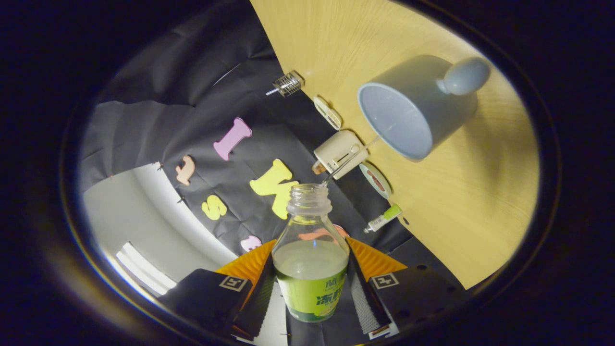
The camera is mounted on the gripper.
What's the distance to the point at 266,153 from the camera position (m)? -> 0.819 m or so.
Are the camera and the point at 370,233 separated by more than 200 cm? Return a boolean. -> false
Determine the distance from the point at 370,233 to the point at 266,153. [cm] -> I'd say 87.2 cm.
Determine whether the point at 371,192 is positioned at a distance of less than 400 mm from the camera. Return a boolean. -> false
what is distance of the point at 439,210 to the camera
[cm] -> Roughly 31.7 cm from the viewpoint.
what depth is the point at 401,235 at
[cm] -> 90.0 cm.
